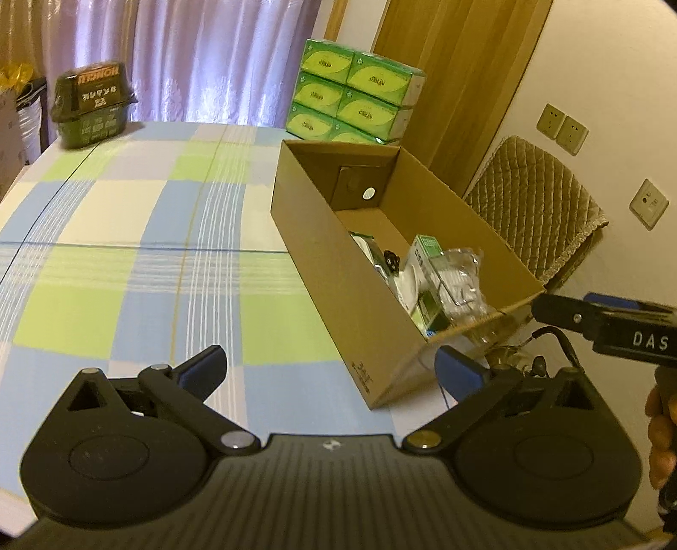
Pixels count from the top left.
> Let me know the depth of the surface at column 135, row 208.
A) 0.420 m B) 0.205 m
A
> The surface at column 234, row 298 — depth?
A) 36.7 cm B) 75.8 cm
A
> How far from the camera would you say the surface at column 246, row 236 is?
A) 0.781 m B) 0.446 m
B
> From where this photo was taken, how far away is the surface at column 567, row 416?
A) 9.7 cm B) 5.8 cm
B
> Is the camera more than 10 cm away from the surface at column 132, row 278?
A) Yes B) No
A
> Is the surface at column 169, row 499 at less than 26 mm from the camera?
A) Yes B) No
B
